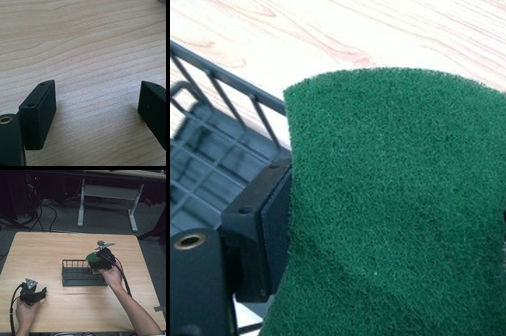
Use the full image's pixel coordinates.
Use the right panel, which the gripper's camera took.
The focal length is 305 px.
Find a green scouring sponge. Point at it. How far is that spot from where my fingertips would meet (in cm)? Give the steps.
Where the fingertips would meet: at (397, 191), depth ≈ 11.2 cm
Green scouring sponge: at (400, 203), depth ≈ 8.1 cm
Ahead = object depth − fingertip depth = 8.1 − 11.2 = -3.1 cm
Right of the fingertips ≈ -0.2 cm
Down from the fingertips ≈ 0.1 cm
Distance = √(ahead² + right² + down²) = √((-3.1)² + (-0.2)² + 0.1²) = 3.1 cm
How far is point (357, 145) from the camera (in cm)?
8.3
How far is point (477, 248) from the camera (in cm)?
8.1
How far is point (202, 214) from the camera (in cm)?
19.2
